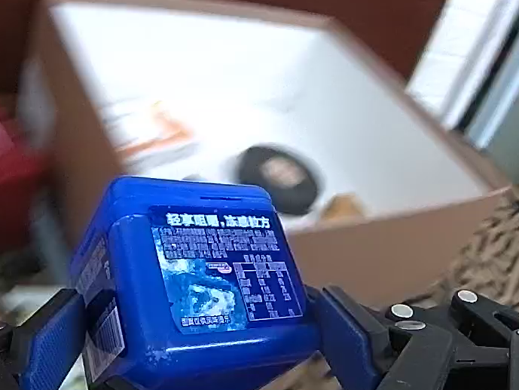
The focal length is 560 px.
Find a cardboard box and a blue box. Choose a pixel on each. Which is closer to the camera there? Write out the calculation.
Cardboard box: at (243, 76), depth ≈ 55.5 cm
Blue box: at (184, 274), depth ≈ 12.9 cm
Comparison: 12.9 < 55.5
Answer: blue box
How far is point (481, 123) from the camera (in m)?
0.93
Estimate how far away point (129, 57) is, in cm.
48.1
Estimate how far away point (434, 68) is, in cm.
78.9
